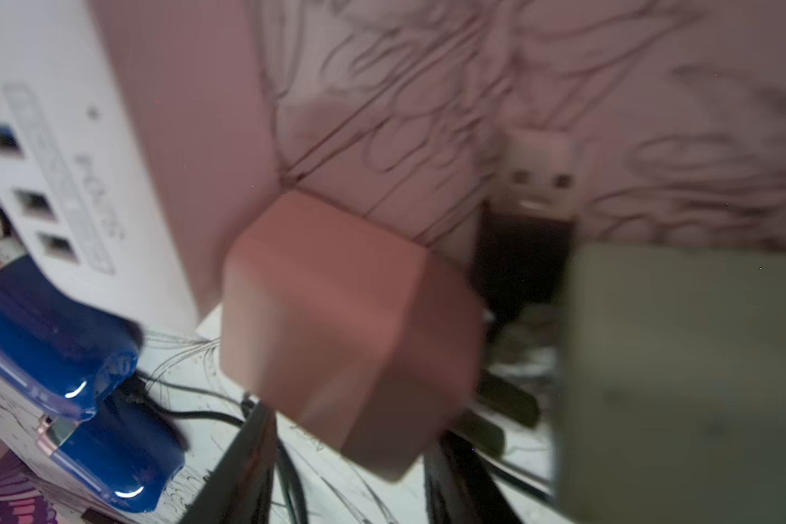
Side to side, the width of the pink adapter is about 5 centimeters.
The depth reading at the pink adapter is 6 centimeters.
